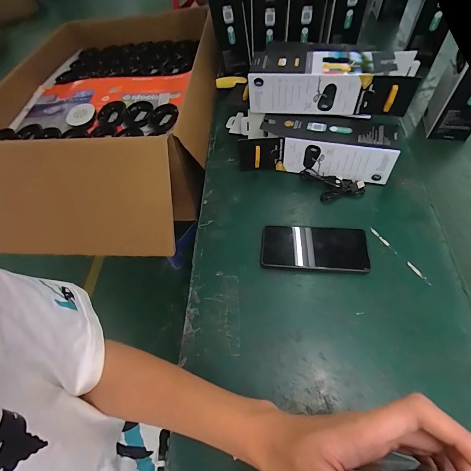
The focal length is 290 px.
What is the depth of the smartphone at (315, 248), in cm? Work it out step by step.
Edge pixels: (260, 246), (367, 251)
Real size across the line of sight ≈ 17.0 cm
Size in pixels = √((367 − 260)² + (251 − 246)²) = 107 px
Distance = focal length × real size ÷ size in pixels = 290 × 17.0 ÷ 107 = 46.1 cm
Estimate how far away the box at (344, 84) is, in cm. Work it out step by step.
Edge pixels: (247, 76), (419, 84)
Real size across the line of sight ≈ 30.2 cm
Size in pixels = √((419 − 247)² + (84 − 76)²) = 172 px
Distance = focal length × real size ÷ size in pixels = 290 × 30.2 ÷ 172 = 50.9 cm
